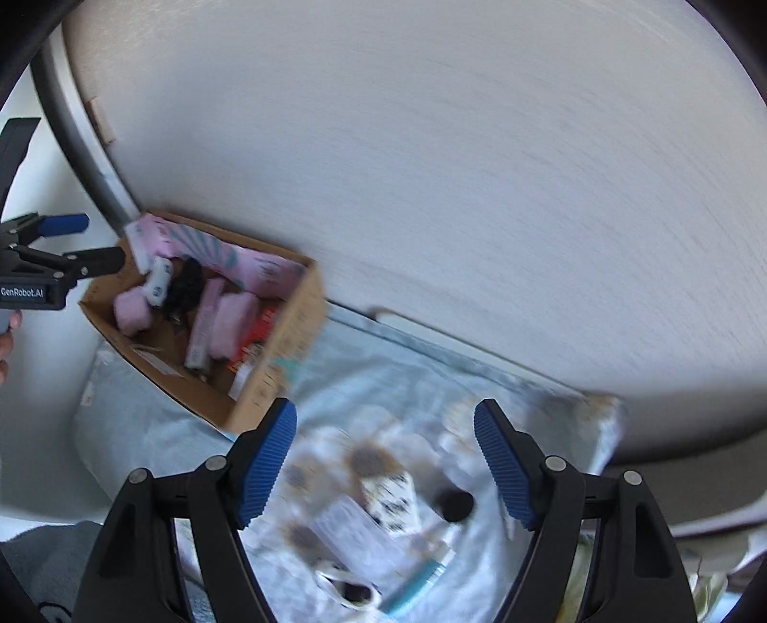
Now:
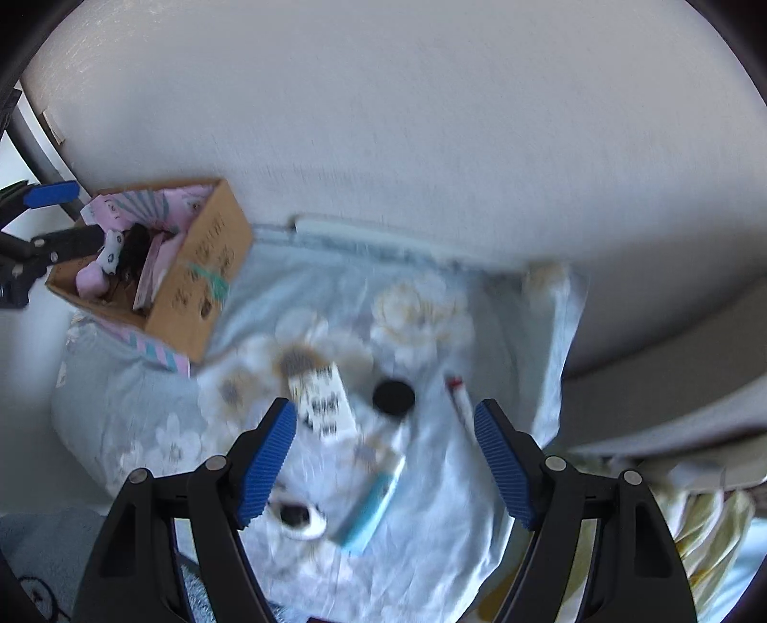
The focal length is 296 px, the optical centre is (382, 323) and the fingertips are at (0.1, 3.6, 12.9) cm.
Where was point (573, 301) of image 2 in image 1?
[615, 431]
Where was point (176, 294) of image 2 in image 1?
[256, 389]
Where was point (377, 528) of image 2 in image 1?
[418, 601]
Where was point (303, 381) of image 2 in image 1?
[377, 483]
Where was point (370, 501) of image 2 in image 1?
[417, 581]
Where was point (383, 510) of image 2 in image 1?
[426, 587]
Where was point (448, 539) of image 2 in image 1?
[472, 609]
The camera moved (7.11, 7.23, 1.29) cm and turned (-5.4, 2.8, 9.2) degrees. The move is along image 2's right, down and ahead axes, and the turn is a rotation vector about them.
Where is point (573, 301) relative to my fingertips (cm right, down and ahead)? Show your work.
Same point in image 1: (615, 431)
Lens distortion: too large to triangulate
Depth by eye ~ 23.1 cm
Right of the camera ~ 17.6 cm
Down from the camera ~ -2.0 cm
From the fingertips = (right, down, depth) - fingertips = (17.6, -2.0, 23.1) - (0.1, 3.6, 12.9) = (17.5, -5.6, 10.2) cm
Between the fingers? no
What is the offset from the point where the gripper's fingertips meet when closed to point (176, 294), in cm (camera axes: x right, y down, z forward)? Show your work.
Same point in image 1: (256, 389)
Lens distortion: too large to triangulate
Depth by eye ~ 21.2 cm
Right of the camera ~ -18.0 cm
Down from the camera ~ -2.5 cm
From the fingertips = (right, down, depth) - fingertips = (-18.0, -2.5, 21.2) - (0.1, 3.6, 12.9) = (-18.1, -6.1, 8.3) cm
Between the fingers? no
